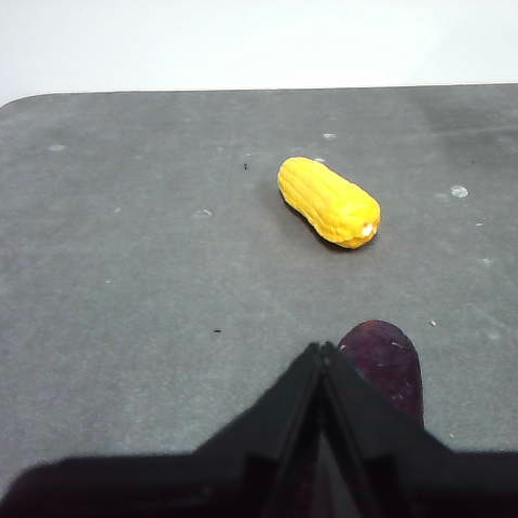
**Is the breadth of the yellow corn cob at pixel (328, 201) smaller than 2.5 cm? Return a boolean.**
false

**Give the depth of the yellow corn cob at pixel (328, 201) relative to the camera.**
The camera is 36.4 cm from the yellow corn cob at pixel (328, 201).

